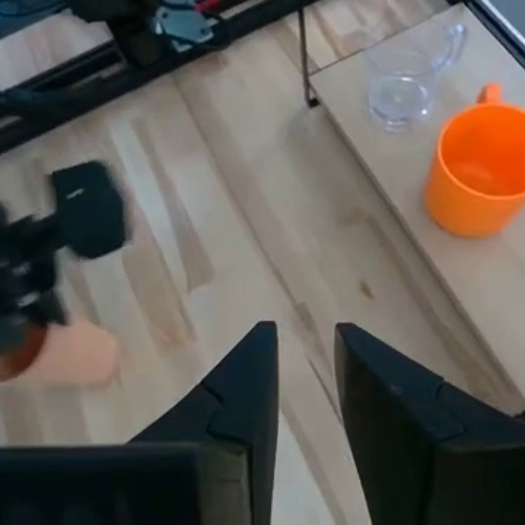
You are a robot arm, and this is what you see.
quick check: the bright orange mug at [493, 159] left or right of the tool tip right
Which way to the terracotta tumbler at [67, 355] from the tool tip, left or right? left
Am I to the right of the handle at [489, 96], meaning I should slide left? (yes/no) no
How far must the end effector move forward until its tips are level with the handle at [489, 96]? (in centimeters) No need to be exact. 32
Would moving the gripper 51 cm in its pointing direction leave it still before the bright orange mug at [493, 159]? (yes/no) no
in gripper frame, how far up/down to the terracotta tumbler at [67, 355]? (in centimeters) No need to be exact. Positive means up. -16
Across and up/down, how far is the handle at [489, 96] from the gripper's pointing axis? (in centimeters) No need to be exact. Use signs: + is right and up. [17, 4]
